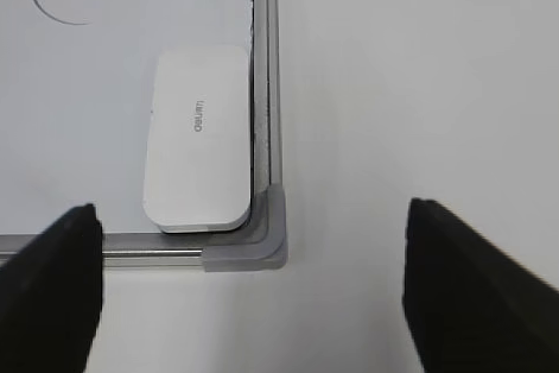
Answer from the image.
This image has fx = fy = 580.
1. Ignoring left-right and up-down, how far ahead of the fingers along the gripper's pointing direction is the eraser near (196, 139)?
around 21.9 cm
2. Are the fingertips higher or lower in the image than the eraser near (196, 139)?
lower
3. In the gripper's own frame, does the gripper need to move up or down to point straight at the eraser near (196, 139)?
down
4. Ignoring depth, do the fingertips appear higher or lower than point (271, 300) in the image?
higher
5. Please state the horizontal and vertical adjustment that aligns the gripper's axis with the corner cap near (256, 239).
0.6 cm right and 12.8 cm down
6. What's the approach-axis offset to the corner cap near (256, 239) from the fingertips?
around 17.6 cm
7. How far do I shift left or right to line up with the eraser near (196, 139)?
3.0 cm left
